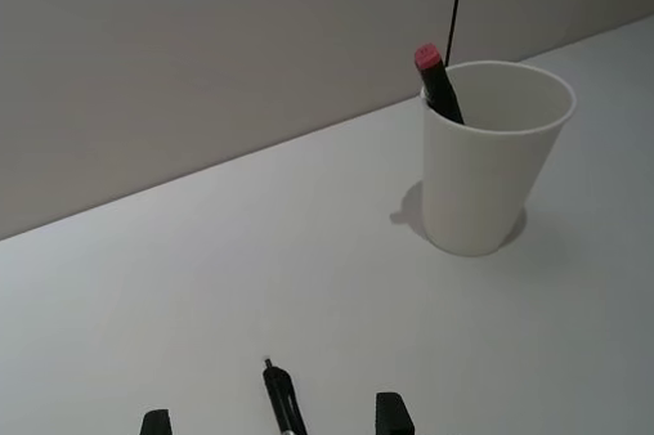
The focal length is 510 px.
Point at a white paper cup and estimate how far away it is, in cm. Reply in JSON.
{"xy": [484, 162], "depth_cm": 29.4}
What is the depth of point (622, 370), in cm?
29.3
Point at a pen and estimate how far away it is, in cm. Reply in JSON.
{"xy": [278, 380], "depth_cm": 29.7}
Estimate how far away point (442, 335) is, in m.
0.323
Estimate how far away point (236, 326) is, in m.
0.344
